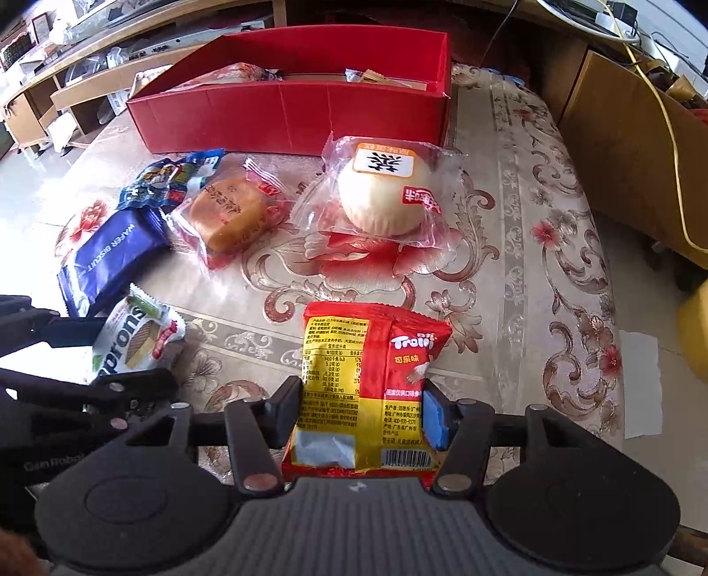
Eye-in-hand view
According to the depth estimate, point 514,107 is 0.284 meters from the camera.
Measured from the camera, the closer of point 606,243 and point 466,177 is point 466,177.
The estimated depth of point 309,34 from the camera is 0.280 meters.
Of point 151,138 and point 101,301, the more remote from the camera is point 151,138.
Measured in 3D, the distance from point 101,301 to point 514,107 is 0.425 meters.
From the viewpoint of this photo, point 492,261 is 0.198 meters away.
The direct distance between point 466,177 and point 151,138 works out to 0.290 meters.
